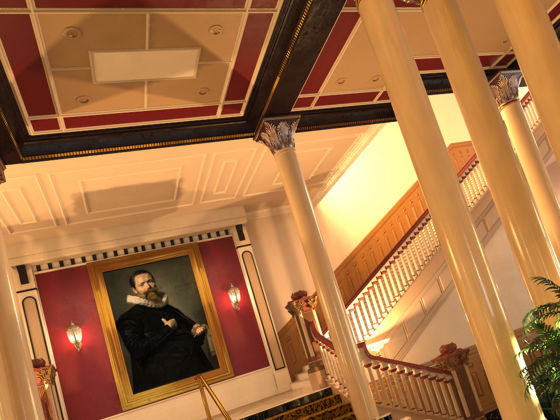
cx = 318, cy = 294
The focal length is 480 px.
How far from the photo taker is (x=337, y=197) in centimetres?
1381

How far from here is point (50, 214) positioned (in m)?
9.28

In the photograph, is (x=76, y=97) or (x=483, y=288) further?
(x=76, y=97)

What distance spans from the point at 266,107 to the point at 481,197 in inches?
218

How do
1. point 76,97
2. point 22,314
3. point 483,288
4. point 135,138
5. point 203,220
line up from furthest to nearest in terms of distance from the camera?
point 203,220, point 22,314, point 135,138, point 76,97, point 483,288

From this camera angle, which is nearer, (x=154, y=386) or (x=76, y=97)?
(x=76, y=97)

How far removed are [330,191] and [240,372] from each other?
19.0ft

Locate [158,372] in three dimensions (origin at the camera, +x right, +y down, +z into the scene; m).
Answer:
(-3.59, 1.77, 10.79)

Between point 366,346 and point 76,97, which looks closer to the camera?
point 76,97

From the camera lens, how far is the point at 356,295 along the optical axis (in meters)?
8.93

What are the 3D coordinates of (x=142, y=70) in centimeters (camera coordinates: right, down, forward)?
(-226, -285, 603)

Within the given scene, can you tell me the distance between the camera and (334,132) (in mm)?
9713

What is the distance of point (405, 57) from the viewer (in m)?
4.60

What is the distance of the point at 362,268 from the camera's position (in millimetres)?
13536

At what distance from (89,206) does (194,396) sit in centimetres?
471

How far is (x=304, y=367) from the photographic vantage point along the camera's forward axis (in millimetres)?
12068

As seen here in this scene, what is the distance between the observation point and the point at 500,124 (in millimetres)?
4833

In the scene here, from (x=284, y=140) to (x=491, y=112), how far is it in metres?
3.65

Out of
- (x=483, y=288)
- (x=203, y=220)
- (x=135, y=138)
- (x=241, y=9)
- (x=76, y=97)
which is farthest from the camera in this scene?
(x=203, y=220)

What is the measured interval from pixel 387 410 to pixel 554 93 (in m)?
4.81

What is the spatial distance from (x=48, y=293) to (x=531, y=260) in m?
9.84

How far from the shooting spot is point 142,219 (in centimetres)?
1094

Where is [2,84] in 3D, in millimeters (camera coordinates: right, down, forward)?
(-3650, -2413, 5458)
